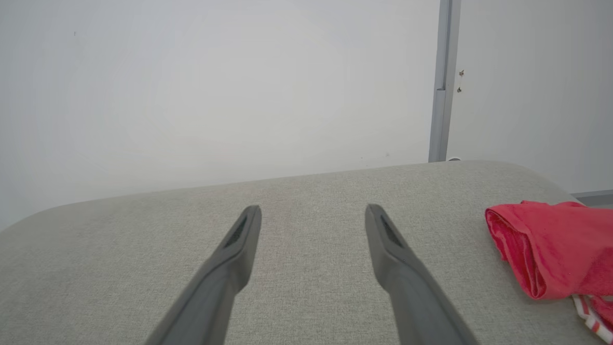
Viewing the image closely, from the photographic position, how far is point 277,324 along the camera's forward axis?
237 millimetres

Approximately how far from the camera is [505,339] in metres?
0.200

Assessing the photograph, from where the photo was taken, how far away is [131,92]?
59.7 cm

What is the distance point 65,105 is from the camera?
0.613m

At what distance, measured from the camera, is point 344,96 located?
0.595m

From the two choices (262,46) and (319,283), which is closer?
(319,283)

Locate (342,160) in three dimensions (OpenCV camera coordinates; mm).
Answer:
(94, -32, 673)

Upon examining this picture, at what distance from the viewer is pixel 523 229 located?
24.6 cm

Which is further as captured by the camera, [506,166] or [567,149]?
[567,149]

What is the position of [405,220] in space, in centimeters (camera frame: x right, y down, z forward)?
(12.9, 6.2, 33.5)

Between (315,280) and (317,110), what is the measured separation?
431 mm

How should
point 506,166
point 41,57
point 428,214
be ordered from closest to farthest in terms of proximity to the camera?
point 428,214, point 506,166, point 41,57

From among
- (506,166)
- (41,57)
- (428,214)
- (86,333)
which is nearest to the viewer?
(86,333)

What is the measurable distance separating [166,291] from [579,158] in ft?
3.256

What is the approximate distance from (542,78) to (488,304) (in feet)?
2.046

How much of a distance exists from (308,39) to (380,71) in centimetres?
17.2

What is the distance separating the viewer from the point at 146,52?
1.810ft

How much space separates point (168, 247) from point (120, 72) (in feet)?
1.518

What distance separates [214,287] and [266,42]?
0.570 metres

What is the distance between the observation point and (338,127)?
2.072 ft

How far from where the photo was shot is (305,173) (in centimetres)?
69.2

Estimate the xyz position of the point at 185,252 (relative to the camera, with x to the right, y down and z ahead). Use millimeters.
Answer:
(-156, 104, 334)
